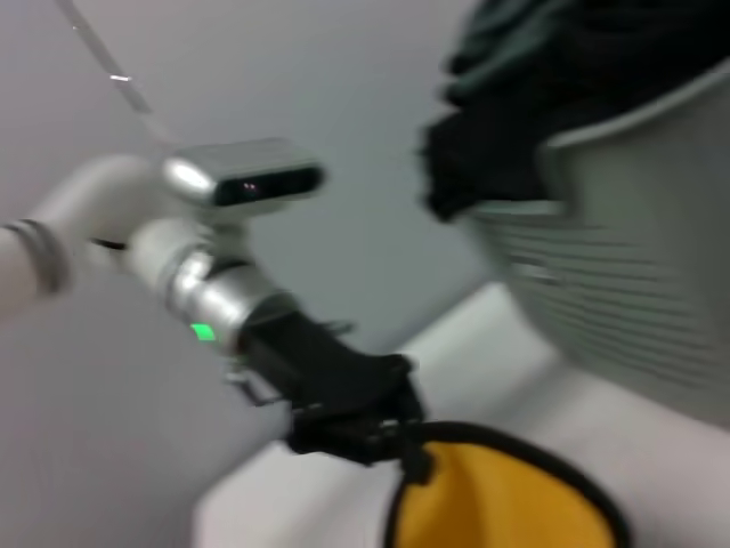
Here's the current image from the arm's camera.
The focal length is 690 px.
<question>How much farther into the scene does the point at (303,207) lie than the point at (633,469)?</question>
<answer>Looks like 0.283 m.</answer>
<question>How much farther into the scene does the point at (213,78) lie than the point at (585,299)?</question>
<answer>Looks like 0.245 m.</answer>
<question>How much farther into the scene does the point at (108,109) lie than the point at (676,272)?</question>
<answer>Looks like 0.334 m.</answer>
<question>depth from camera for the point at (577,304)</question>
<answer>It's roughly 0.469 m from the lens.</answer>
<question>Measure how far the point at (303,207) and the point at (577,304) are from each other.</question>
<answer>approx 0.347 m</answer>
